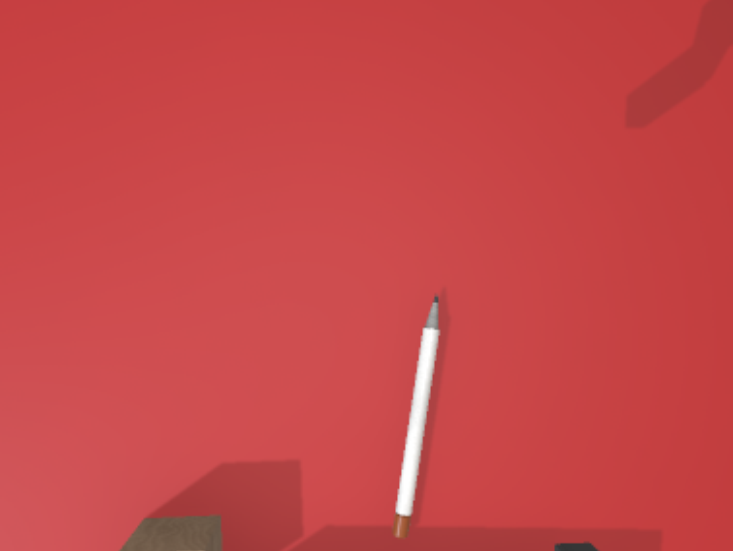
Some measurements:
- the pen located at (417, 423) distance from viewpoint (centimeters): 25.6
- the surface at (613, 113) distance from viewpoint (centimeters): 26.9
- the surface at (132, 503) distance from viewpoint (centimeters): 25.6
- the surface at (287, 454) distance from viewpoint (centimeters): 26.0
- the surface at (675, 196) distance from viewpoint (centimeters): 27.1
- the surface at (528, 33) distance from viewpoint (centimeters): 26.7
